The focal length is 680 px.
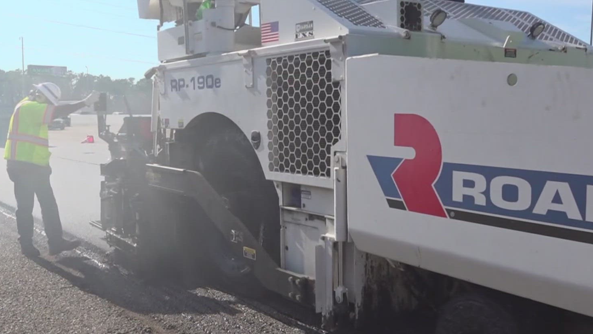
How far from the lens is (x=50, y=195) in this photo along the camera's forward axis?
7.73 meters

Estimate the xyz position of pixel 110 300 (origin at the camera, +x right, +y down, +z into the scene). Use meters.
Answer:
(-1.51, 1.08, 5.52)

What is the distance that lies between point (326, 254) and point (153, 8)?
3721mm

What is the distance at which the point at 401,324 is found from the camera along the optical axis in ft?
15.5

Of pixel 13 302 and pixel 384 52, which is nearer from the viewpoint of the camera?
pixel 384 52

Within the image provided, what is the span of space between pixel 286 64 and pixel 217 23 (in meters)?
1.28

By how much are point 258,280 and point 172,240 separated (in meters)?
1.32

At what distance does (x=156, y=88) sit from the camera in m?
6.56

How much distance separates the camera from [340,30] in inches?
163

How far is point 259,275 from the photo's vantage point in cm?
510

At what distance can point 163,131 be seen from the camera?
6438 mm

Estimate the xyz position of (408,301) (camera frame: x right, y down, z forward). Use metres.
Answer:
(0.72, 0.86, 4.37)

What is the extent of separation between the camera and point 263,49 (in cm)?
477

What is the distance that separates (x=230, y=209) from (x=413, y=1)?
2.14 metres

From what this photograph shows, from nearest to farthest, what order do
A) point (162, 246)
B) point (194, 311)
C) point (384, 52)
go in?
point (384, 52) < point (194, 311) < point (162, 246)

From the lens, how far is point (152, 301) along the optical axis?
548cm

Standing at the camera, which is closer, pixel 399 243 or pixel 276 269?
pixel 399 243

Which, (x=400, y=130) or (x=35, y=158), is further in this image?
(x=35, y=158)

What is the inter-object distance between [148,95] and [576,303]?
24643 millimetres

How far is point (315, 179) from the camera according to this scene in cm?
441

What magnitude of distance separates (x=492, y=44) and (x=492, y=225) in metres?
1.96

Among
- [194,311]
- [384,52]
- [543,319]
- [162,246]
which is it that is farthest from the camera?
[162,246]

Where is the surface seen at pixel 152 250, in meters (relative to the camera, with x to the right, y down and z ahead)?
(-1.32, 0.76, 6.22)
